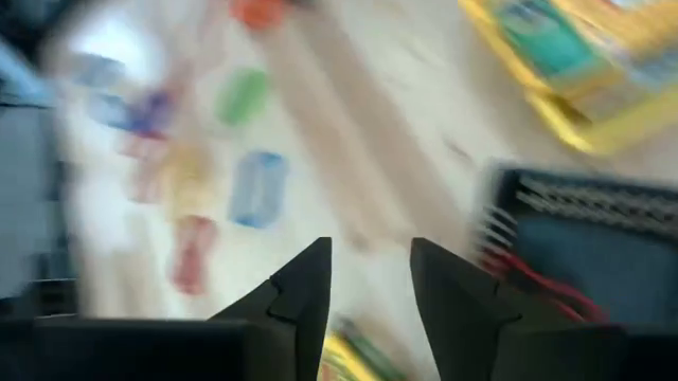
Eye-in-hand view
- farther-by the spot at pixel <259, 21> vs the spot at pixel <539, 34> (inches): 6.4
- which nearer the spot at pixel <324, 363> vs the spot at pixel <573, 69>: spot at pixel <573, 69>
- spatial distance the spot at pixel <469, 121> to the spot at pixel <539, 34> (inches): 2.7
